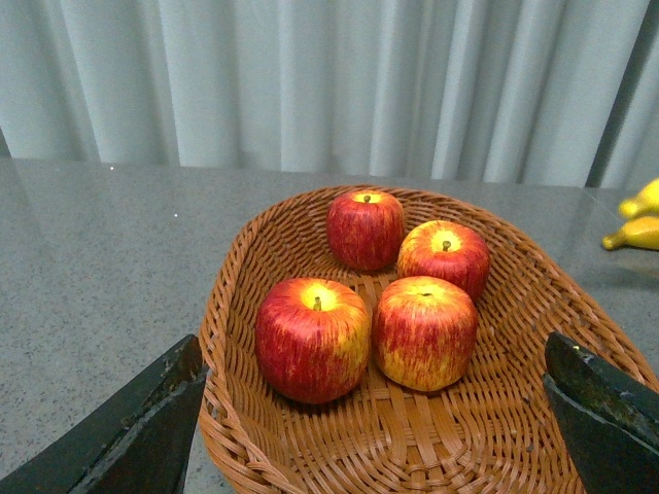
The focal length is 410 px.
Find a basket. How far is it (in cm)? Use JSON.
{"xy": [484, 434], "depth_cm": 23.5}
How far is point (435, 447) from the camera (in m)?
0.228
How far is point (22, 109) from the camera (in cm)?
63.1
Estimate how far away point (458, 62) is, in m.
0.567
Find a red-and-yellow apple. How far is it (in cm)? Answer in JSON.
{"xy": [365, 218], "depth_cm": 34.0}
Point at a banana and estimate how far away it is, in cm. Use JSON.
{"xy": [639, 232], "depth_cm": 45.8}
